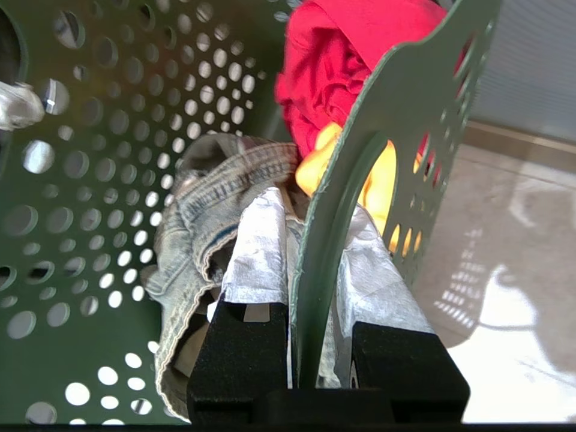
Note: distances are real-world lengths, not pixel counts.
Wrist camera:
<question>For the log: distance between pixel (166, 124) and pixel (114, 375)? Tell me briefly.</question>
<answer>Close to 198 millimeters.</answer>
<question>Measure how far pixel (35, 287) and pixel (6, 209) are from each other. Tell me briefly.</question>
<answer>Estimated: 56 millimeters.</answer>
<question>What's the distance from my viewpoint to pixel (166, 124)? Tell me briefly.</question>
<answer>About 296 millimeters.</answer>
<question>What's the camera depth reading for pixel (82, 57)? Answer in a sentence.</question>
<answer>It's roughly 219 millimeters from the lens.</answer>
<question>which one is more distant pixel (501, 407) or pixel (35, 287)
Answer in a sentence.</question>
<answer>The farther one is pixel (501, 407).</answer>
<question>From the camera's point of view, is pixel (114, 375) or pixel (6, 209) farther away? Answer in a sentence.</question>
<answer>I think pixel (114, 375).</answer>
